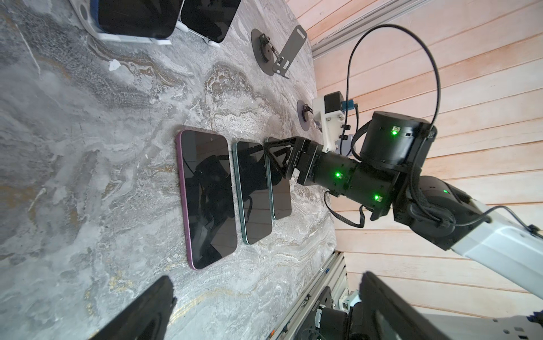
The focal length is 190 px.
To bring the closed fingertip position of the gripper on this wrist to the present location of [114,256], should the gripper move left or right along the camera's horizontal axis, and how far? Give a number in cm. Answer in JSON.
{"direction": "left", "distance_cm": 12.2}

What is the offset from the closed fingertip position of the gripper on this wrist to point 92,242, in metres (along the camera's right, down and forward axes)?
(-0.132, -0.003, 0.051)

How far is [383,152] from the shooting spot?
0.24 metres

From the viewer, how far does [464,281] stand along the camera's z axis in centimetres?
54.8

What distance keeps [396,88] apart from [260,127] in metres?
0.54

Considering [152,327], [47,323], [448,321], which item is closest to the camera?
[152,327]

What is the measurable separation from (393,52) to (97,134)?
0.80m

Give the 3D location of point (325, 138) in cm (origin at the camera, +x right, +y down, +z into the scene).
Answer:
(9.9, -5.8, 31.7)

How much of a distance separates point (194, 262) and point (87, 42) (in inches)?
8.19

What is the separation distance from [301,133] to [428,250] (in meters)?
0.52

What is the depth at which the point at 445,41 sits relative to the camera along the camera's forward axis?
0.55m

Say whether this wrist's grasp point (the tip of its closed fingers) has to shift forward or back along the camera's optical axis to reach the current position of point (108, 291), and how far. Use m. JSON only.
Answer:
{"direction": "forward", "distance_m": 0.054}

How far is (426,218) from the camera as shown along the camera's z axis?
0.23m

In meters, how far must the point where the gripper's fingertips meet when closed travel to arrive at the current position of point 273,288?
0.27

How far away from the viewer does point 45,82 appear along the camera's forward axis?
13.5cm

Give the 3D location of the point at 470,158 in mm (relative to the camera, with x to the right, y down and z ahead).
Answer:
(570, -46, 531)

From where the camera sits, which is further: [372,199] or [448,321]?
[448,321]

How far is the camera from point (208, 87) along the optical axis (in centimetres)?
26.1

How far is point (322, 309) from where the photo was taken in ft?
1.50

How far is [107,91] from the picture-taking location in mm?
165

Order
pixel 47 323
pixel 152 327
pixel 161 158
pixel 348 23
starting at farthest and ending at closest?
pixel 348 23 > pixel 161 158 > pixel 47 323 > pixel 152 327

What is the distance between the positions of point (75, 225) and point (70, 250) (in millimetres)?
16

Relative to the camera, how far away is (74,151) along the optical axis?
14.3cm

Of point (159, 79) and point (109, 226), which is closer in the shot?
point (109, 226)

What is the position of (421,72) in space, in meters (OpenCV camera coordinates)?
(0.476, -0.294, 0.583)

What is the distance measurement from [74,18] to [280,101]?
0.35 m
